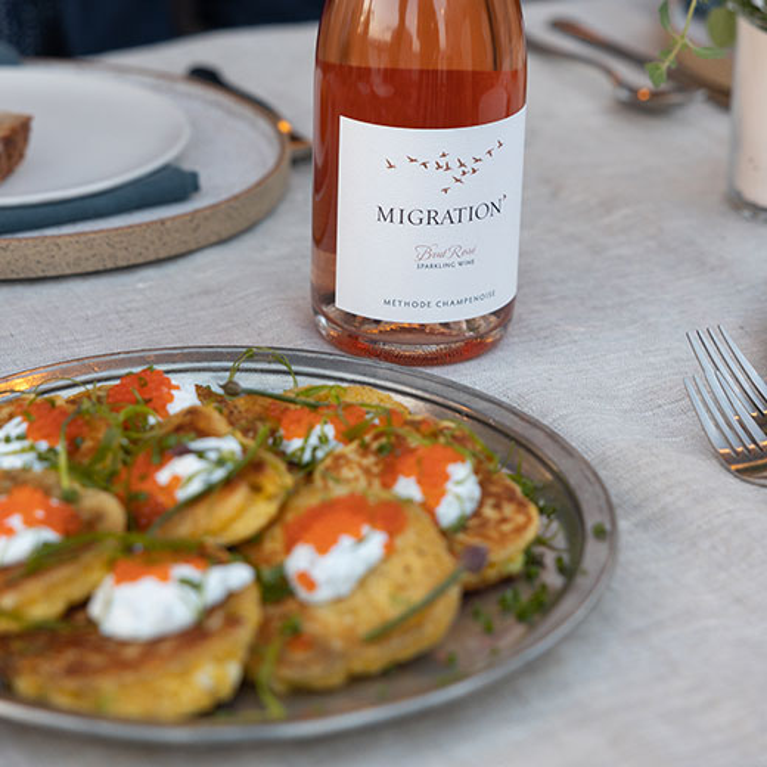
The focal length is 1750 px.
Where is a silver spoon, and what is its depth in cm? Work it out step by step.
Pixel: (626, 87)
Edge pixels: (527, 42), (699, 101)
Size in the image = sqrt((699 - 527)^2 + (101 - 42)^2) = 182 px
Actual size: about 10.8 cm
Depth = focal length * actual size / size in the image = 1750 * 10.8 / 182 = 103.8 cm
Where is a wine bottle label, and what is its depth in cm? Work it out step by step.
Pixel: (428, 220)
Edge pixels: (384, 319), (469, 127)
Size in the image = sqrt((469 - 384)^2 + (319 - 127)^2) = 210 px
Actual size: about 8.3 cm
Depth = focal length * actual size / size in the image = 1750 * 8.3 / 210 = 69.2 cm
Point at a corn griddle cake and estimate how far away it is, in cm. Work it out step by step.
Pixel: (481, 528)
Edge pixels: (354, 443), (531, 540)
Size in the image = sqrt((531 - 354)^2 + (540 - 443)^2) = 202 px
Actual size: about 6.7 cm
Depth = focal length * actual size / size in the image = 1750 * 6.7 / 202 = 58.0 cm
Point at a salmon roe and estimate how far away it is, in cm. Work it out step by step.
Pixel: (344, 521)
Edge pixels: (285, 531), (404, 512)
Size in the image = sqrt((404 - 285)^2 + (531 - 512)^2) = 121 px
Actual size: about 3.7 cm
Depth = focal length * actual size / size in the image = 1750 * 3.7 / 121 = 53.5 cm
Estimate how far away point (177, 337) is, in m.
0.763
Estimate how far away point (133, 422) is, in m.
0.603
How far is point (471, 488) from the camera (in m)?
0.579
